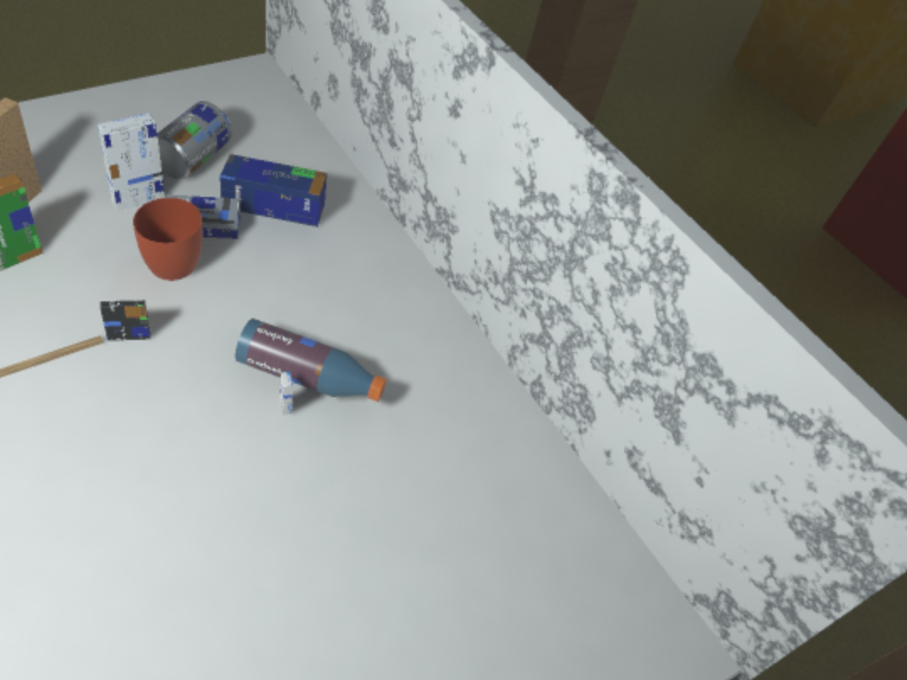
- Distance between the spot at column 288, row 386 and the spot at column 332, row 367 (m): 0.059
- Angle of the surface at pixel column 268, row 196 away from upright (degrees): 0
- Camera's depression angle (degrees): 50
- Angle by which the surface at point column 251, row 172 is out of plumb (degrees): 88
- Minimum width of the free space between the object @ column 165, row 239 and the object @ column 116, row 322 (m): 0.080
